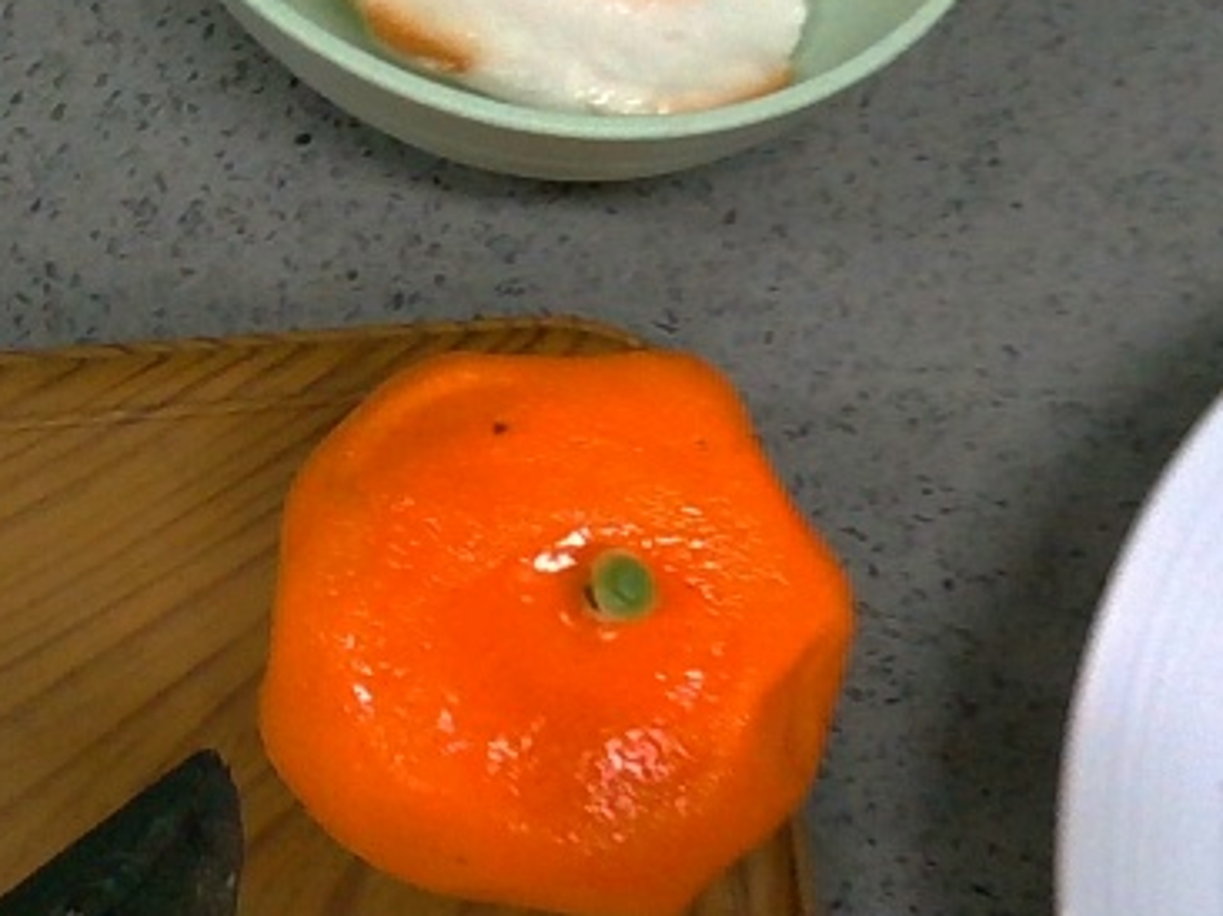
The orange at [563, 626] — how wide is it in reality? Measure in meters. -> 0.066 metres
